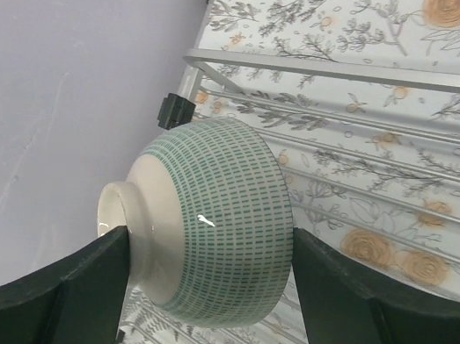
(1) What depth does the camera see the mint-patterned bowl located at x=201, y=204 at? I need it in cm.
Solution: ~13.5 centimetres.
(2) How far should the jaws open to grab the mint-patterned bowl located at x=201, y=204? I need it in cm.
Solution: ~7.4 centimetres.
